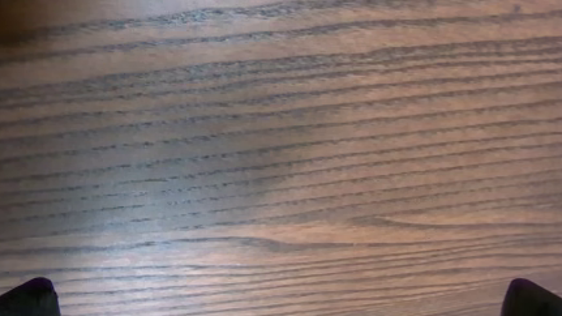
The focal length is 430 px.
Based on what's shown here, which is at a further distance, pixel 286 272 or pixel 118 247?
pixel 286 272

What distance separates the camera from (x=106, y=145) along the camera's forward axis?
0.145 metres

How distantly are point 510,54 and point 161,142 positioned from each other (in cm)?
15.4

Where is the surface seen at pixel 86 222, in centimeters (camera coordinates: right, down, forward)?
(-7.2, 2.4, 15.5)

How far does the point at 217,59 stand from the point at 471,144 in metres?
0.130

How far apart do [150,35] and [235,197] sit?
71 mm

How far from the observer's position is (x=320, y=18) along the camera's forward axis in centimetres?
15.1

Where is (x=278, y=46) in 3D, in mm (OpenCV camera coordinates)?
(-1, -40, 150)

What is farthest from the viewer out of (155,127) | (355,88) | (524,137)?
(524,137)

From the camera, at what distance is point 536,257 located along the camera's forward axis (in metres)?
0.269

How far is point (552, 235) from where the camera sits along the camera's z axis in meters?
0.263

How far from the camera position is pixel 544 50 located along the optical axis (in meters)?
0.193

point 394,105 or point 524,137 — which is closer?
point 394,105

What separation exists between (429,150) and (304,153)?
0.063m

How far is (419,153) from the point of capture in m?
0.195

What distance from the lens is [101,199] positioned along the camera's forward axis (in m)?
0.153

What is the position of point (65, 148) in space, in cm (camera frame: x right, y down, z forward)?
(-7.3, -0.3, 14.1)

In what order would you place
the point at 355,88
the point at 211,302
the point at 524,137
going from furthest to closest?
1. the point at 524,137
2. the point at 211,302
3. the point at 355,88

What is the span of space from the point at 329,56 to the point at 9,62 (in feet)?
0.346

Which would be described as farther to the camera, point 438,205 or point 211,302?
point 438,205

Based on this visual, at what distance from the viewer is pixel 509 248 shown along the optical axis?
0.833 feet

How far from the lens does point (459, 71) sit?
0.598ft

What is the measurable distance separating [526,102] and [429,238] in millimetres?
82
